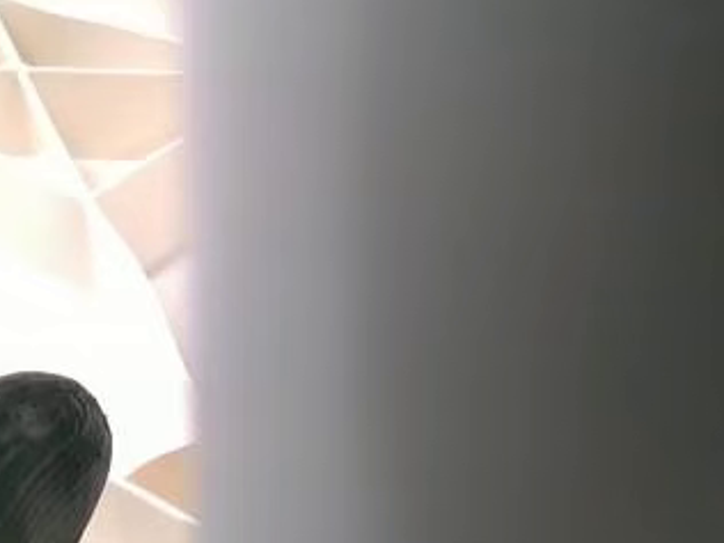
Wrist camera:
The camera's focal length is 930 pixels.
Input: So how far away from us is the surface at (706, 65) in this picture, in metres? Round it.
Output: 0.07 metres.
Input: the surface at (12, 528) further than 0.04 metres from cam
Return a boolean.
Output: true
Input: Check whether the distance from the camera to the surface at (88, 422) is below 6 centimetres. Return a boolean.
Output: false
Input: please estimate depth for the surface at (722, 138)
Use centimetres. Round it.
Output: 7 centimetres.
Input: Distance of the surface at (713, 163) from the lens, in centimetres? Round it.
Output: Approximately 7 centimetres.
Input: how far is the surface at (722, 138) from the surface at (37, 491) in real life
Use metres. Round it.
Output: Roughly 0.06 metres in a straight line.
